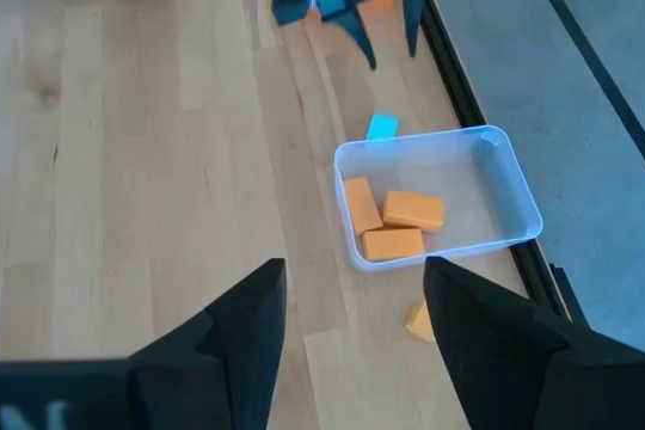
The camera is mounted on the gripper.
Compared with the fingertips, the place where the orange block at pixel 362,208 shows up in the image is higher.
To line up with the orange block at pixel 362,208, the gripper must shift right.
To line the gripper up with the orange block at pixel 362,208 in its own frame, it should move 4 cm right and 9 cm down.
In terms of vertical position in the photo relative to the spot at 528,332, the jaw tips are further up.
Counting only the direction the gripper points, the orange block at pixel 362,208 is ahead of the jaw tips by 30 cm.
